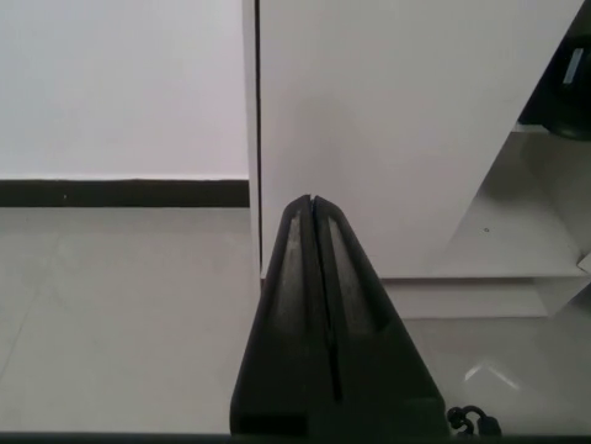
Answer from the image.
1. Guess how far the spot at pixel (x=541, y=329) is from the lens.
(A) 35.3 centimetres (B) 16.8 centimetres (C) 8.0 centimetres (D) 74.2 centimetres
D
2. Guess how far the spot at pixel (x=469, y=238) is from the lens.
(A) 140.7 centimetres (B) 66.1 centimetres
B
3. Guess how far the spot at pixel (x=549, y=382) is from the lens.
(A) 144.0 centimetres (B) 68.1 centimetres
B
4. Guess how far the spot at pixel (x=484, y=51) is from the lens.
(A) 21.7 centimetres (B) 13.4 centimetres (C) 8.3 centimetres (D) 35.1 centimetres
D
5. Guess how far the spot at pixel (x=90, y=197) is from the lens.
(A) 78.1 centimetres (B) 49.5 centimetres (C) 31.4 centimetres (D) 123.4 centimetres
A
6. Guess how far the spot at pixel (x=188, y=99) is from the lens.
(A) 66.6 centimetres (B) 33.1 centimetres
A
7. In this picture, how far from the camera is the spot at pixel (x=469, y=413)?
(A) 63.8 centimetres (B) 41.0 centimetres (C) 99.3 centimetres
A
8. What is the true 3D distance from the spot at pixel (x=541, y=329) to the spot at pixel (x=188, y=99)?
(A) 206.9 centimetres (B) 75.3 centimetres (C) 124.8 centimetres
B
